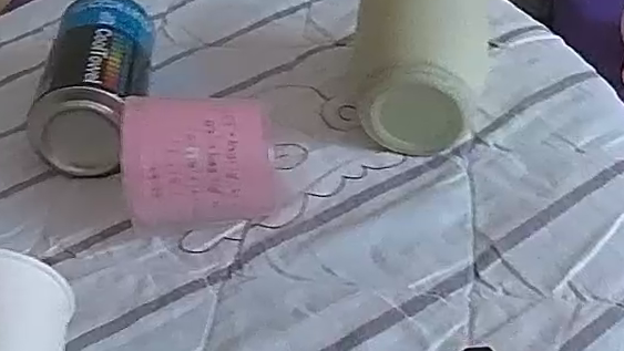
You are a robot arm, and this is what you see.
**Would a finger opening of 10 cm be too small for the pink cup? Format: JSON**
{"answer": false}

**With the gripper camera fixed, should the pink cup be shifted right or left to centre it horizontally? Format: JSON**
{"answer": "right"}

